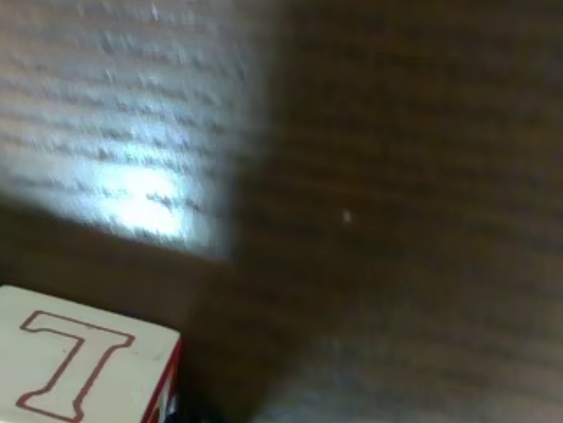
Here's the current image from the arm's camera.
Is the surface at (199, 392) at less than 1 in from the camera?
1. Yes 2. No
2
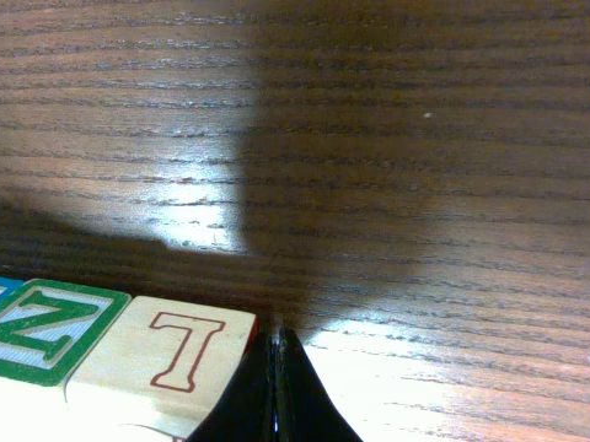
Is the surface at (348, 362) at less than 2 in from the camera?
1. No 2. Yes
1
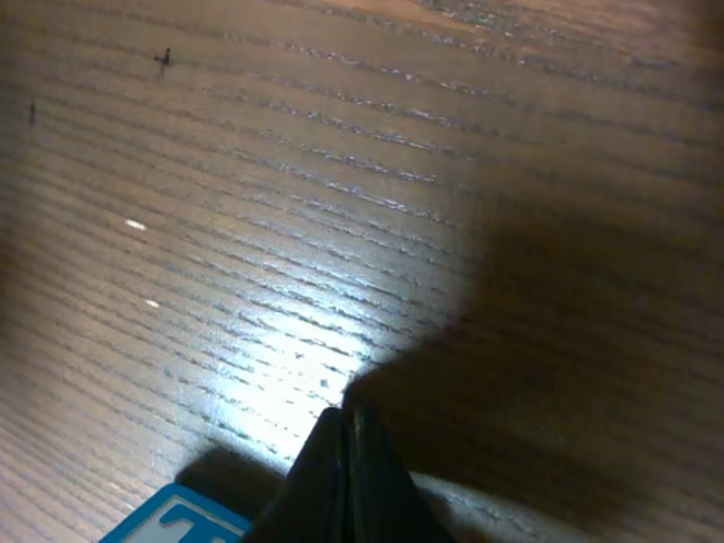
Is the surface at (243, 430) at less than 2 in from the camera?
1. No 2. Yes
1
